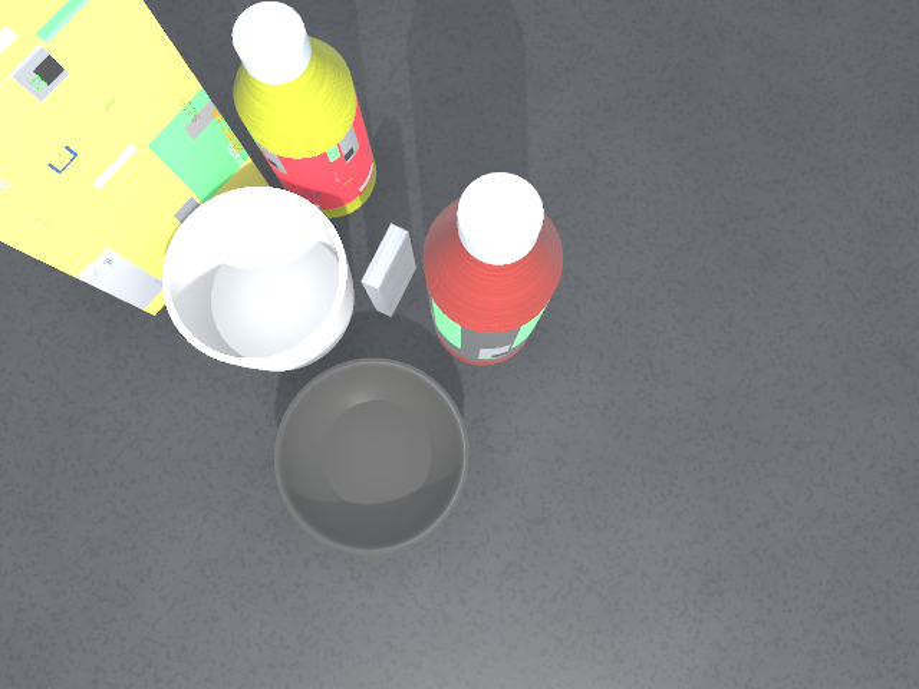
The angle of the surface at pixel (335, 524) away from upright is 42 degrees.
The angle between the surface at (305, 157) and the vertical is 0 degrees.
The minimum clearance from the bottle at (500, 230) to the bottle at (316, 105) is 3 in.
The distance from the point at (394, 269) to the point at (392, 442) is 4 in.
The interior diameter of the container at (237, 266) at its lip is 3 in.
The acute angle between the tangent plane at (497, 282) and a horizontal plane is 65 degrees.
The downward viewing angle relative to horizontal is 81 degrees.
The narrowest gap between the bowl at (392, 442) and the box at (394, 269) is 1 in.
